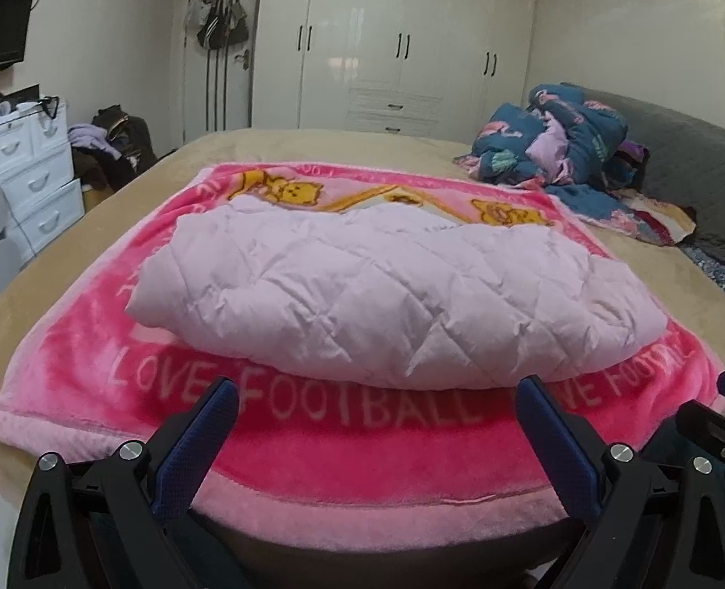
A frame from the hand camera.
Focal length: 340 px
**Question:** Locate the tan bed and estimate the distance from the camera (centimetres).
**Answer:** x=100, y=212, 62.9 cm

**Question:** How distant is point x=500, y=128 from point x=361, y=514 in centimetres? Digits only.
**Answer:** 139.4

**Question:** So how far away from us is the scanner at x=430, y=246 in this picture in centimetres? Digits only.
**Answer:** Not found.

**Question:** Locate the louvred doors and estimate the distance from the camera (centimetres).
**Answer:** Can't see any louvred doors.

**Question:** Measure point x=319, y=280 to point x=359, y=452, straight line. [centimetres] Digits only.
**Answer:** 14.7

